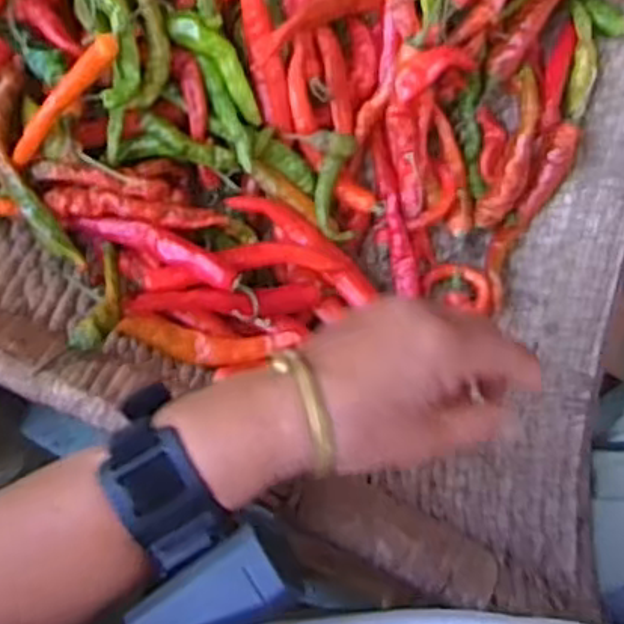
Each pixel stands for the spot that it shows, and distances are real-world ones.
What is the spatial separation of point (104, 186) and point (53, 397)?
0.124 meters

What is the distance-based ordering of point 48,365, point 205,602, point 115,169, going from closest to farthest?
1. point 205,602
2. point 48,365
3. point 115,169

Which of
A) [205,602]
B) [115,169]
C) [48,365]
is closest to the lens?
[205,602]

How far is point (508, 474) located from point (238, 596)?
7.77 inches

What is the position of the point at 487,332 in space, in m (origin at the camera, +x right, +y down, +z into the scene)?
(0.075, 0.009, 0.385)

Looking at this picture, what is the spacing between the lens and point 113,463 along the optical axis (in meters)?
0.358

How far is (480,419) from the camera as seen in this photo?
0.384m

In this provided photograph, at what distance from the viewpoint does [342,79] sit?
1.705ft

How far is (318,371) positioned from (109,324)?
0.438 ft

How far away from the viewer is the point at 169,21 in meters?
0.482

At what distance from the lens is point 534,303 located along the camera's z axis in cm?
52.4

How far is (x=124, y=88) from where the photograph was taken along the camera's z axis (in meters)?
0.466

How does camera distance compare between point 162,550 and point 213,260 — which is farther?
point 213,260

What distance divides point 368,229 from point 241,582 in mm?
240

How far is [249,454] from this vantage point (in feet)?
1.165

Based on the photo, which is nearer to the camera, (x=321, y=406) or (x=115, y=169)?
(x=321, y=406)

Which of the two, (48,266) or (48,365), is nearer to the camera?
(48,365)

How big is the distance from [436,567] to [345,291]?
0.156 m

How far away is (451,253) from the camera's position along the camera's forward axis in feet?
1.749

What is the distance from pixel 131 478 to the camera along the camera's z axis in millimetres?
355

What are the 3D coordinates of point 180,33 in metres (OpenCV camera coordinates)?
(-0.070, -0.146, 0.481)

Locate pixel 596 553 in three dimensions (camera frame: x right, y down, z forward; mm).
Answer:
(151, 128, 476)

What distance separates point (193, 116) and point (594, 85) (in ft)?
0.766
